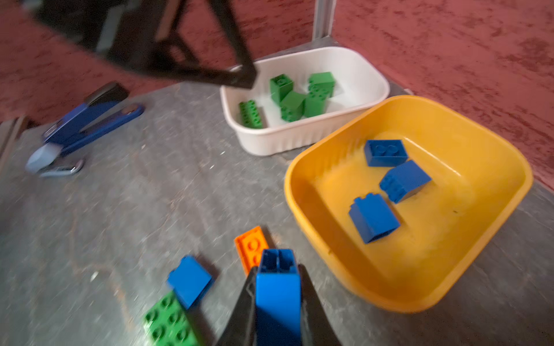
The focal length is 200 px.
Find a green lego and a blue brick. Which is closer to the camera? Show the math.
Green lego: at (281, 84), depth ≈ 34.3 cm
Blue brick: at (385, 153), depth ≈ 27.8 cm
Compare the depths: 27.8 < 34.3
Answer: blue brick
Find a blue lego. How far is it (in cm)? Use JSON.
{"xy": [402, 182], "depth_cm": 23.2}
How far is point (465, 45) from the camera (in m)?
0.300
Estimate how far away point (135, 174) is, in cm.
30.7
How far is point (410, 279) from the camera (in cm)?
19.3
